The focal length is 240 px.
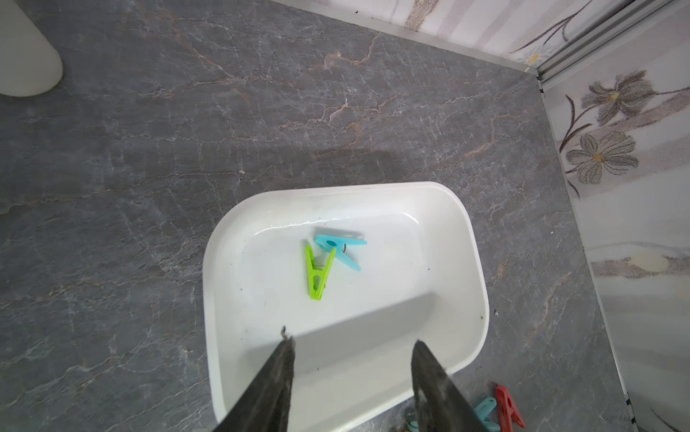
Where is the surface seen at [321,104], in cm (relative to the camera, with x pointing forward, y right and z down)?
(28.0, -3.4, -11.9)

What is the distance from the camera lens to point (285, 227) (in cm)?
23.2

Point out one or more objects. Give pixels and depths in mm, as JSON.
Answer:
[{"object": "blue clothespin", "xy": [337, 247], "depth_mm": 240}, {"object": "green clothespin", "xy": [317, 273], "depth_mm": 226}]

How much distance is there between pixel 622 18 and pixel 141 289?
80.9cm

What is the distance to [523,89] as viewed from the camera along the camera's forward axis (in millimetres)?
479

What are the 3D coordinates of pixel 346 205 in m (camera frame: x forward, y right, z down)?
(0.244, -0.003, -0.008)

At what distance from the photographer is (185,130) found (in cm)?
21.8

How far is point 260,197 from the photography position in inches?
6.75

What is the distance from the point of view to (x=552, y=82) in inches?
21.84

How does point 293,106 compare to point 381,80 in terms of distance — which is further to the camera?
point 381,80

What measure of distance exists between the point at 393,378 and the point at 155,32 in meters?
0.35

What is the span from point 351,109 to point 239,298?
230 mm

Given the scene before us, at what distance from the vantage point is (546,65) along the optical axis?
54.6 centimetres

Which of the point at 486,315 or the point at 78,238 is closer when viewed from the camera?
the point at 78,238

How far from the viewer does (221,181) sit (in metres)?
0.22

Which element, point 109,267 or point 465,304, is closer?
point 109,267

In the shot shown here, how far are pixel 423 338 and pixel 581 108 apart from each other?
59.8 centimetres

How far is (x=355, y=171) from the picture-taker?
0.926 feet
